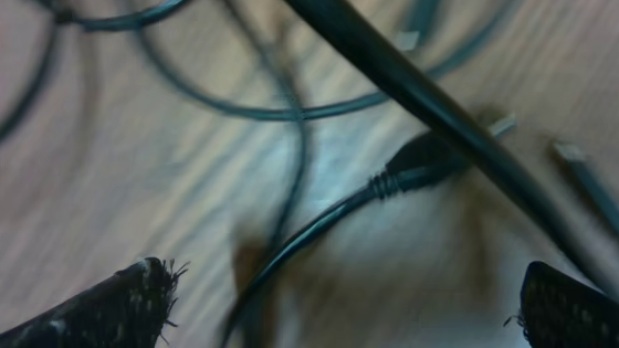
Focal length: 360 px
Estimate the sideways and vertical offset of the small plug connector at (426, 161) from the gripper's line of sight.
A. 26 millimetres right, then 16 millimetres up B. 26 millimetres left, then 16 millimetres up
A
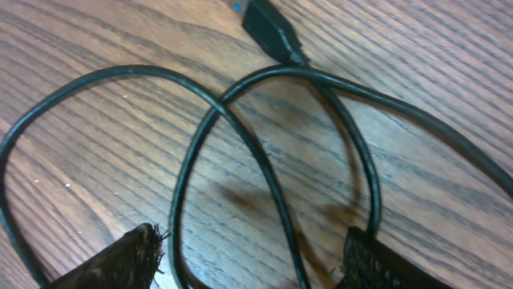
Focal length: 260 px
Estimate the sideways and vertical offset of the small plug connector at (266, 24) from the gripper's line of sight.
A. 5 millimetres right, then 71 millimetres down B. 5 millimetres right, then 71 millimetres up
B
